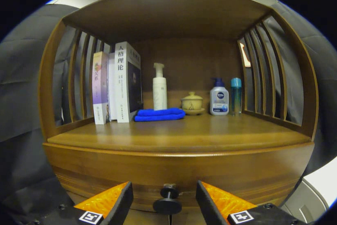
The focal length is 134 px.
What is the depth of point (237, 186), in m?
0.159
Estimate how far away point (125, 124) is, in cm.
31.9
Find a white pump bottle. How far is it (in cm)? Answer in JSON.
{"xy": [159, 87], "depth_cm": 37.7}
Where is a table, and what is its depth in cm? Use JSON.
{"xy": [188, 136], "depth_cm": 20.6}
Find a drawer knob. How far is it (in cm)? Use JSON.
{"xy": [167, 201], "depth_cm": 13.1}
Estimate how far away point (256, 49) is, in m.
0.265
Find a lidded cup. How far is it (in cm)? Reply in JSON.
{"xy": [192, 102], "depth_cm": 38.8}
